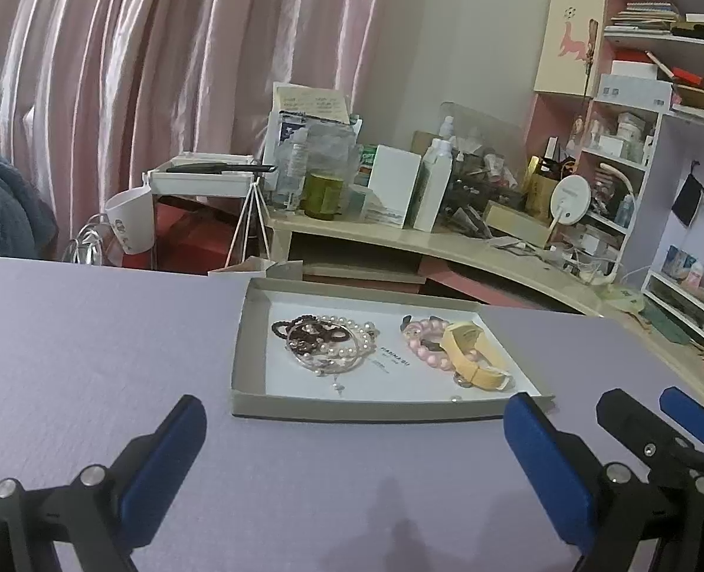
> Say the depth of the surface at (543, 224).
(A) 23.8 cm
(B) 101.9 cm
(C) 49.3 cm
B
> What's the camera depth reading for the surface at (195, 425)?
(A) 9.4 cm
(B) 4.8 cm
A
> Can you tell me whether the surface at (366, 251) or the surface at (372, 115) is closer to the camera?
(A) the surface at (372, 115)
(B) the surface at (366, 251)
B
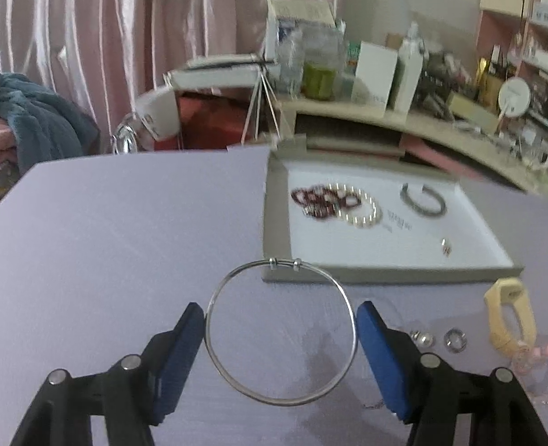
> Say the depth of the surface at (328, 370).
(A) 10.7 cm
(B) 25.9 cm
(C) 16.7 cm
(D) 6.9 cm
C
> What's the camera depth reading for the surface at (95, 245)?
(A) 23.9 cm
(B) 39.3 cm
A
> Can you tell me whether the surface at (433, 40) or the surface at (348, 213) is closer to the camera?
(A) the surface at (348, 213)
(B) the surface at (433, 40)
A
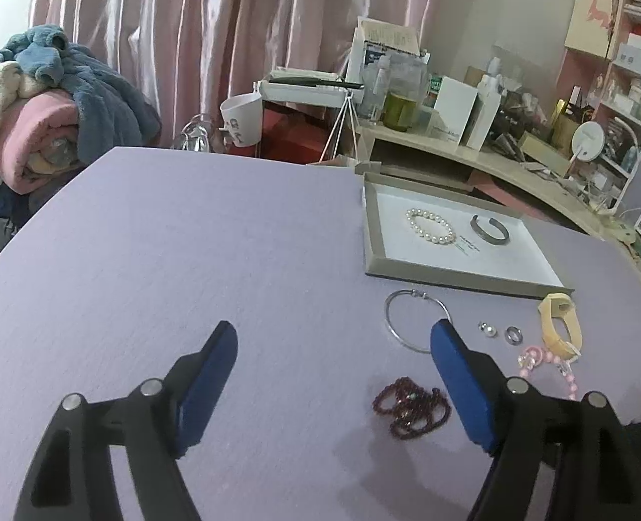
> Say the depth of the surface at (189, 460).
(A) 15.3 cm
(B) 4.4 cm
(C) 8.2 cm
A
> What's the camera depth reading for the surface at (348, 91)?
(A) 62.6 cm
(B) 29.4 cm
A
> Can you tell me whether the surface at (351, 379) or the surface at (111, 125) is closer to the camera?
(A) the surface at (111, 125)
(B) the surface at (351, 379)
B
